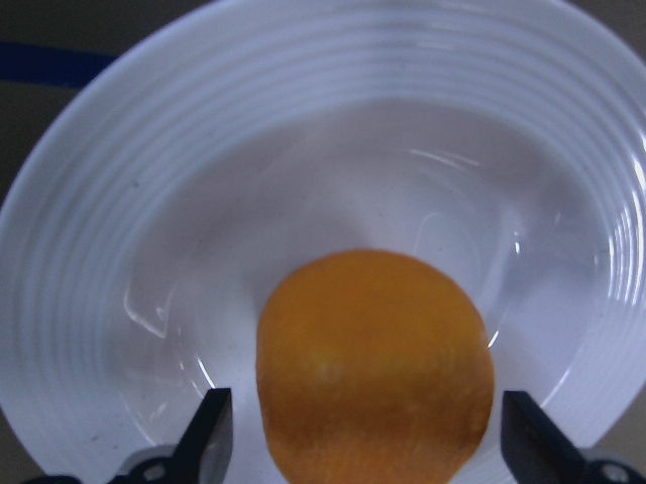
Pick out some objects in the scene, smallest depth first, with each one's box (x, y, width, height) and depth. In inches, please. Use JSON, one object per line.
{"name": "orange fruit", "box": [256, 250, 238, 234], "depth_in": 4.9}
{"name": "white bowl", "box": [0, 0, 646, 483], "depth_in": 5.5}

